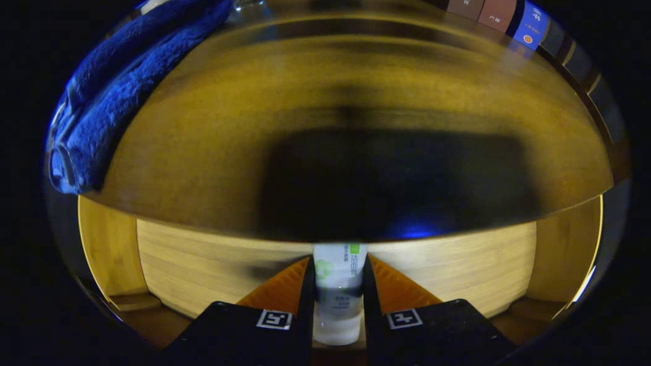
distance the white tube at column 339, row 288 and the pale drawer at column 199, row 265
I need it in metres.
About 0.129 m apart.
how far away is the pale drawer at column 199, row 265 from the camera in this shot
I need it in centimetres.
Looks like 14.5 cm.
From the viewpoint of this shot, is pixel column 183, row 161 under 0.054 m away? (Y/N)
N.
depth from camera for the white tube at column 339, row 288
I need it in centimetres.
11.3 cm from the camera.
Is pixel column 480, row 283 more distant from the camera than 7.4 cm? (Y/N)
Y.
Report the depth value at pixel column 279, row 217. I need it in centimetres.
12.6 cm, roughly.
